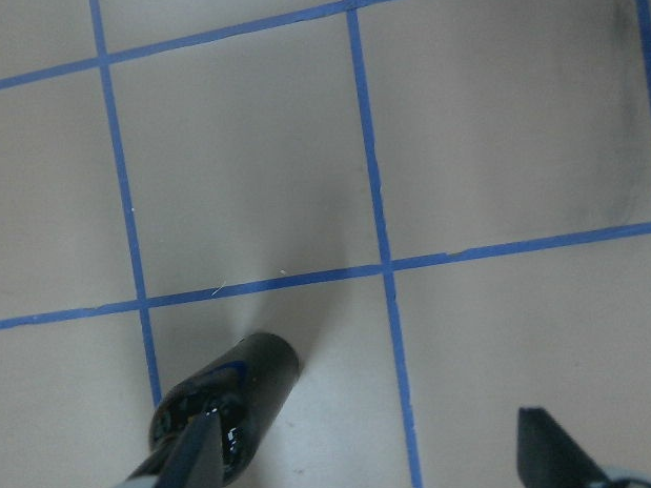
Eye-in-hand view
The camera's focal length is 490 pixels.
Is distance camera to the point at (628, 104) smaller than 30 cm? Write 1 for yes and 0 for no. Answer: 0
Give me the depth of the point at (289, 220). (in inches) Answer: Maybe 17.9 in.
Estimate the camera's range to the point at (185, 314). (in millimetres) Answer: Estimated at 475 mm.
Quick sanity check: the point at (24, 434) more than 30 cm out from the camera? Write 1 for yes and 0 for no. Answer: 1
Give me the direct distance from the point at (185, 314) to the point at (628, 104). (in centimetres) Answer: 44.1 cm or so.
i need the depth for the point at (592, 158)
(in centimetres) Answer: The camera is 41.3 cm from the point at (592, 158).
